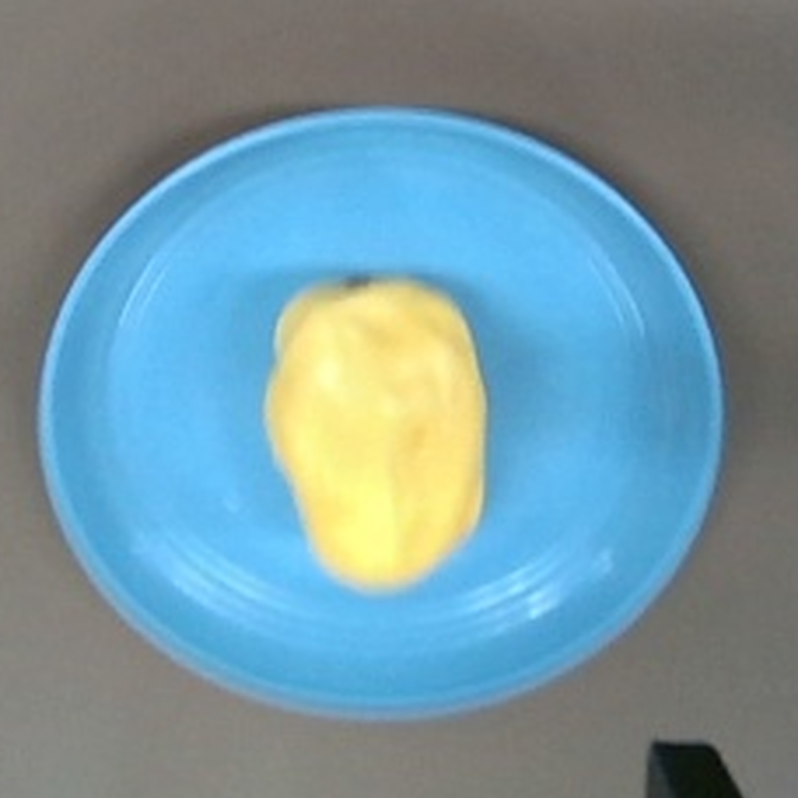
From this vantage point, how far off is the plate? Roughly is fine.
Approximately 395mm.
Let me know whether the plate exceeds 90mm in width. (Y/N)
Y
